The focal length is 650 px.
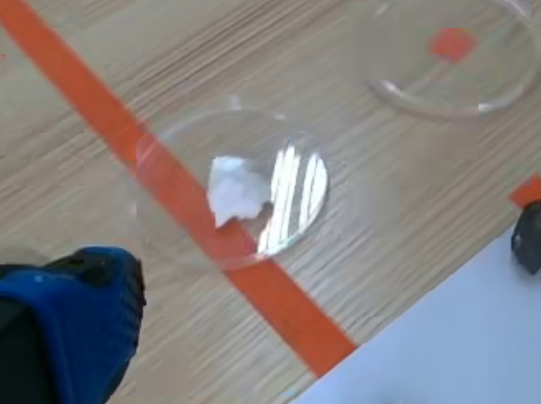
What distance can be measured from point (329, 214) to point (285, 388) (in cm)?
8.1

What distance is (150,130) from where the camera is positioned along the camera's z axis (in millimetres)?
323

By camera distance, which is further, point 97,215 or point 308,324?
point 97,215

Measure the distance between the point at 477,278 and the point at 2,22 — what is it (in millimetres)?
297

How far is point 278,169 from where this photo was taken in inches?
11.82

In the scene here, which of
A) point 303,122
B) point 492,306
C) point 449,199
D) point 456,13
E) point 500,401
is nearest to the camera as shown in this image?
point 500,401

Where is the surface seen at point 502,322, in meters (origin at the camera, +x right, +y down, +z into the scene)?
(0.090, 0.047, 0.243)

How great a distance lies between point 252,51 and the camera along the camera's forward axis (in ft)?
1.141

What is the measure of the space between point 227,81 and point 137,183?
73 mm

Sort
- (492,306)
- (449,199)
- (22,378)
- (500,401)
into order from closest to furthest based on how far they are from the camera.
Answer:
(22,378)
(500,401)
(492,306)
(449,199)

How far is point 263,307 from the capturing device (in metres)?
0.260

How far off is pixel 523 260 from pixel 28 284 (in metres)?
0.207

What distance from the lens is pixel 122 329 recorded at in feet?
0.357

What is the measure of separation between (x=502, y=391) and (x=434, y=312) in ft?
0.129

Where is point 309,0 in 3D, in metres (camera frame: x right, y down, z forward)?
(0.022, -0.109, 0.366)

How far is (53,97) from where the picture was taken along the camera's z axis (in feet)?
1.128

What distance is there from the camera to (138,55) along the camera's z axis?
35.5 cm

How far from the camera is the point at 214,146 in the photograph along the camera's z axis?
31.2cm

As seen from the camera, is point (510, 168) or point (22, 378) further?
point (510, 168)

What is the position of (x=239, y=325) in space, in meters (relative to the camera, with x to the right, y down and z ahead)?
(-0.012, 0.050, 0.257)

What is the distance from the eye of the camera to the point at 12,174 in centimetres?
31.7

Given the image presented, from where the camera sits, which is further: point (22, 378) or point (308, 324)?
point (308, 324)

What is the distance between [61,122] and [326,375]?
0.616 feet
